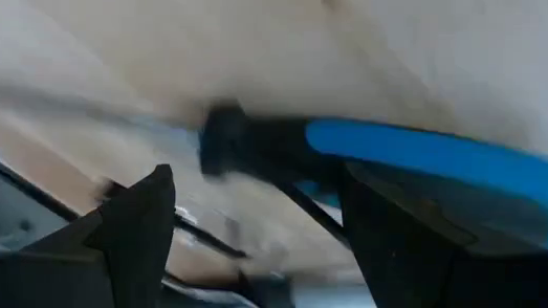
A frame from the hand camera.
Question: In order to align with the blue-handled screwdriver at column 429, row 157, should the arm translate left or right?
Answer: Right

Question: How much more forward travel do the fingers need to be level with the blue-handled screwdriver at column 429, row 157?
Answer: 1.0 cm

